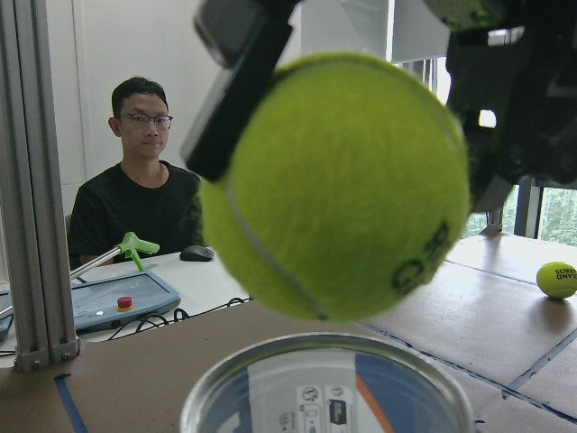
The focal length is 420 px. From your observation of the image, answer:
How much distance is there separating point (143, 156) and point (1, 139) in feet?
3.12

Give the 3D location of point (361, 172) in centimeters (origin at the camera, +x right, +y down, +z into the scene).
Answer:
(2.3, -1.5, 13.4)

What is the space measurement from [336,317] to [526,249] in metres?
1.10

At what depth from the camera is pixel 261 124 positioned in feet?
0.46

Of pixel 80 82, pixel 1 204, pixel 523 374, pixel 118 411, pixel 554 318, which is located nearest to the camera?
pixel 118 411

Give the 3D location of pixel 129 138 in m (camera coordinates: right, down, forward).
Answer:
(-0.513, -0.259, 1.349)

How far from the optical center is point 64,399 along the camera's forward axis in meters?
0.45

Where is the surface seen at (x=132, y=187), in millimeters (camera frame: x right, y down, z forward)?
(-515, -104, 1378)

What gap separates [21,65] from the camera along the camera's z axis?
44.8cm

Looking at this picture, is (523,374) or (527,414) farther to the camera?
(523,374)

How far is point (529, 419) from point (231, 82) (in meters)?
0.47

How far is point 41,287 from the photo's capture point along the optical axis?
494mm

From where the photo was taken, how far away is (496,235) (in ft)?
4.01

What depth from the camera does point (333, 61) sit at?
0.14 metres

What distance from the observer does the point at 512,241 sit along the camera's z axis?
3.837 feet

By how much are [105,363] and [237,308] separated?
229 millimetres

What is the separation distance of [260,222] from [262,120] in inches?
1.35

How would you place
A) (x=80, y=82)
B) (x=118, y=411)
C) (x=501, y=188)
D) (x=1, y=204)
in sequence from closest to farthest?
(x=501, y=188)
(x=118, y=411)
(x=1, y=204)
(x=80, y=82)

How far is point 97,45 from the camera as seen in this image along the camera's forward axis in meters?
2.27

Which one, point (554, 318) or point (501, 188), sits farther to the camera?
point (554, 318)

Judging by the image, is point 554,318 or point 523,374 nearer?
point 523,374

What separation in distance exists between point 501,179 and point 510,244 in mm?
1059

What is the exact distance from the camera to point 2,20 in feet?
1.42
